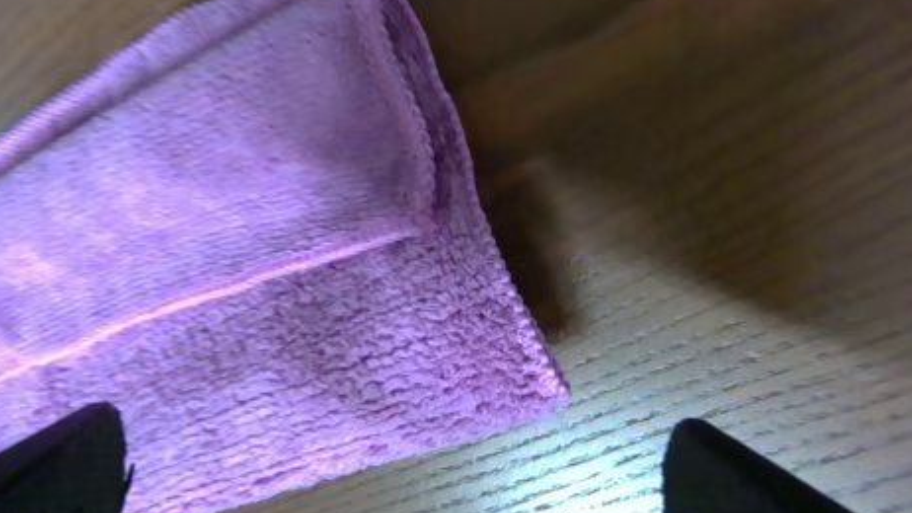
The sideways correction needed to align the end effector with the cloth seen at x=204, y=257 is 5 cm to the left.
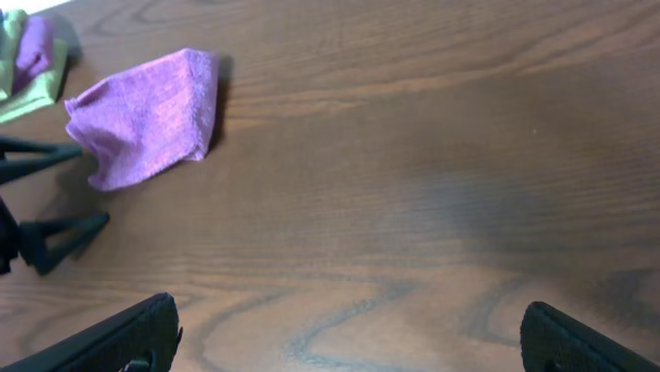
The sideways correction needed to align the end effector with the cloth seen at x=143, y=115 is 23 cm to the left.
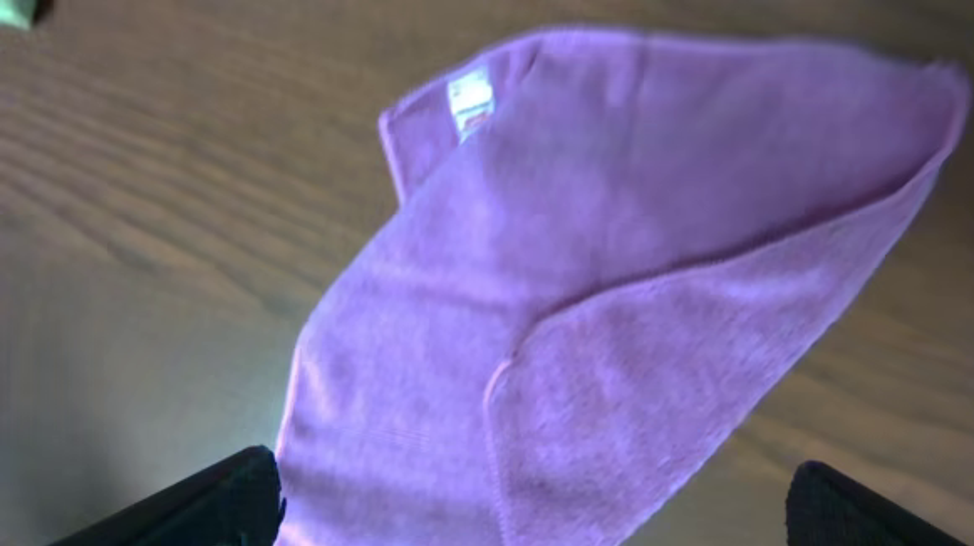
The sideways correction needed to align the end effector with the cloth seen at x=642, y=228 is 5 cm to the right.
